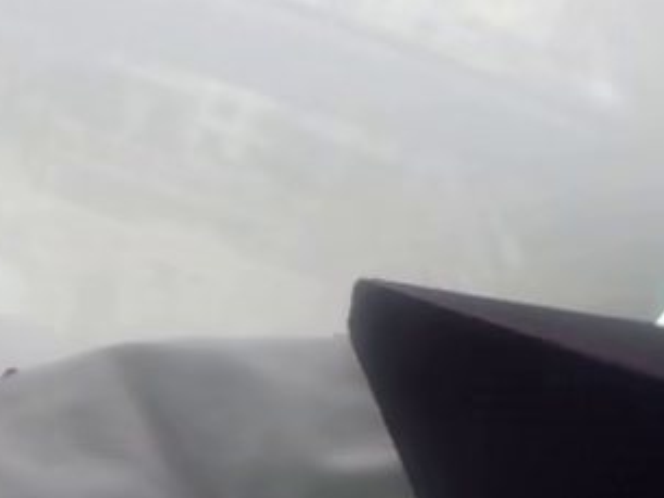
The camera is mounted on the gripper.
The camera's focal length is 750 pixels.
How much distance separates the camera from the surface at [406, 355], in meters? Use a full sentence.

The surface at [406, 355] has a depth from the camera of 0.098m.

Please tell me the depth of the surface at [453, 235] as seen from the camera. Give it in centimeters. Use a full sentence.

From where the picture was taken, the surface at [453, 235] is about 61.0cm away.

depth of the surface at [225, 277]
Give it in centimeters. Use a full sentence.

The camera sees the surface at [225, 277] at a depth of 62.2cm.

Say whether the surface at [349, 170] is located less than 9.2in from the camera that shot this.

Nope.

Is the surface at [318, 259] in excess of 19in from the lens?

Yep.

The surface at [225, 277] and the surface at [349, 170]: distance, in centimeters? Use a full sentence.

From the surface at [225, 277] to the surface at [349, 170] it is 13.9cm.

